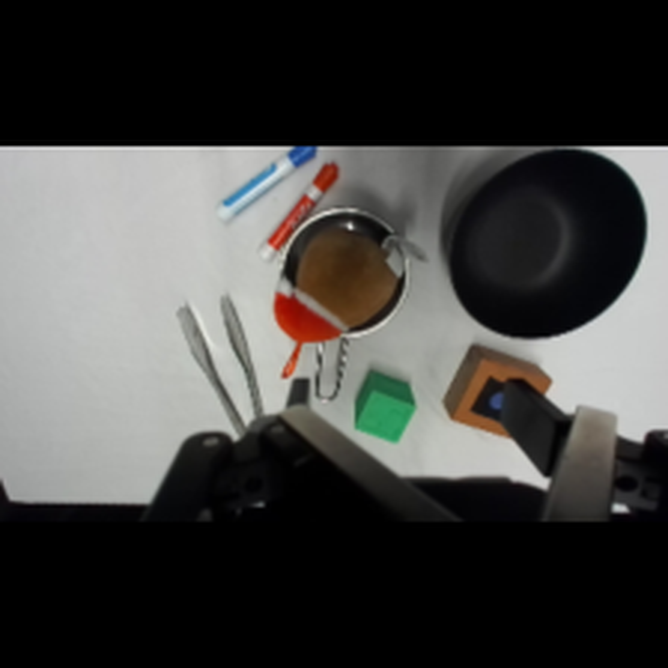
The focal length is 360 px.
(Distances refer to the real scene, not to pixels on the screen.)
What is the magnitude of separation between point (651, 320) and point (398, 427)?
32.4cm

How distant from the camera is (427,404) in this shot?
0.48 m

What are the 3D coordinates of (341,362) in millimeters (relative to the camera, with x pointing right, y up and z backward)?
(8, -30, -456)

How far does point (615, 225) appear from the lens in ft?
1.15

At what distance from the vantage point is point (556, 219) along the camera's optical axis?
0.39 meters

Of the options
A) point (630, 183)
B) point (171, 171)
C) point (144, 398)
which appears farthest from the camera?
point (144, 398)

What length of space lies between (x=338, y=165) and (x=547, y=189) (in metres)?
0.22

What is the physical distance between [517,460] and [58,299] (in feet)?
2.10

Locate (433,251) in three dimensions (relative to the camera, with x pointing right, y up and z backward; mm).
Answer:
(111, 98, -408)

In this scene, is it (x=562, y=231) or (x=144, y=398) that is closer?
(x=562, y=231)

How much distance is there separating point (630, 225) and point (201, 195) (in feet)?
1.42

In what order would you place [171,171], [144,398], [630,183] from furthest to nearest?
[144,398] → [171,171] → [630,183]

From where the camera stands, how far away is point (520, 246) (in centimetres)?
39.9

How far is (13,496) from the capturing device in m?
0.57

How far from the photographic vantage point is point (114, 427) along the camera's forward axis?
517 mm

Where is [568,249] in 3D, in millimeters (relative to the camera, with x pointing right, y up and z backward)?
(254, 98, -394)

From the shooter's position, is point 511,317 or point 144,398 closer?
point 511,317

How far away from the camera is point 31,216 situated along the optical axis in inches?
16.33

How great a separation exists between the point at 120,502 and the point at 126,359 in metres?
0.26

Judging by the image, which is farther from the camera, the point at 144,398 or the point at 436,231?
the point at 144,398

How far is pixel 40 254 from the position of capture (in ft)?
1.41

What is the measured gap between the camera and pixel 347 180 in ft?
1.26

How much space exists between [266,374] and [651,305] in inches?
18.44
